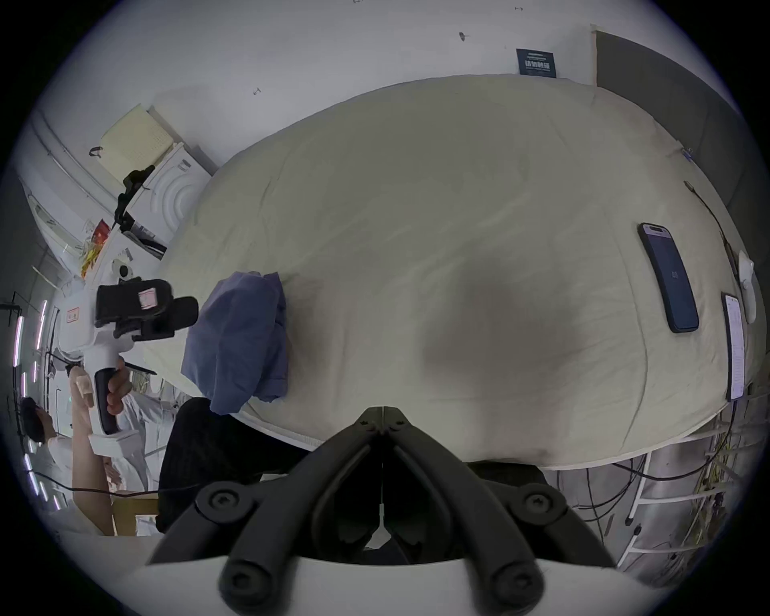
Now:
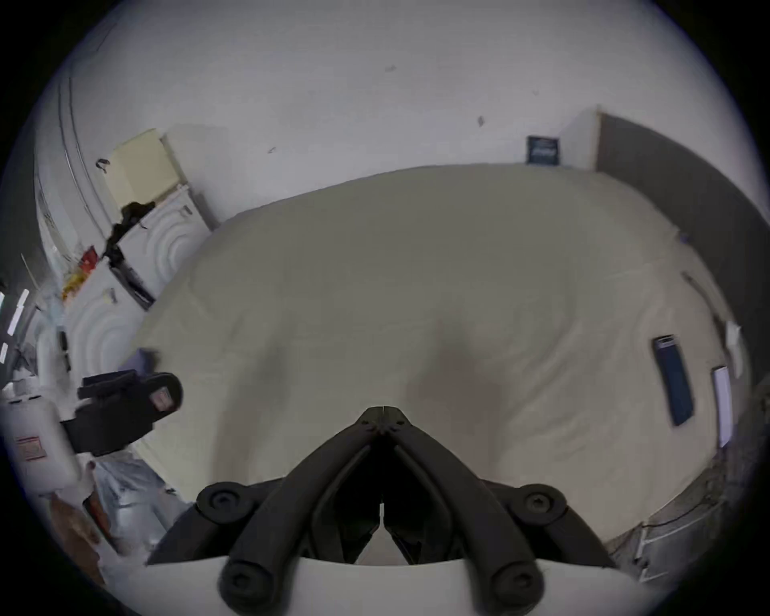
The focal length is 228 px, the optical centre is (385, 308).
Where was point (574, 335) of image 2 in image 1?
[527, 200]
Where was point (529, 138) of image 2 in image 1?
[519, 51]
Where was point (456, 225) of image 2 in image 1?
[422, 122]
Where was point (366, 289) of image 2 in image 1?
[329, 181]
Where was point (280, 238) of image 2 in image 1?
[267, 163]
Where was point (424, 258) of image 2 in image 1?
[384, 150]
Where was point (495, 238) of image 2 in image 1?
[458, 127]
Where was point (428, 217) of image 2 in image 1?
[397, 119]
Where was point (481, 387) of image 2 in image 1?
[415, 241]
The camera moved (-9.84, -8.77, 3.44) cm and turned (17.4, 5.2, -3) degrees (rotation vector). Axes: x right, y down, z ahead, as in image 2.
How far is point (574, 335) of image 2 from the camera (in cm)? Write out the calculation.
In image 1: (527, 200)
Lens distortion: too large to triangulate
Depth by eye ~ 24.4 cm
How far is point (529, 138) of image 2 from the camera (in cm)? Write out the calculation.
In image 1: (519, 51)
Lens distortion: too large to triangulate
Depth by eye ~ 69.2 cm
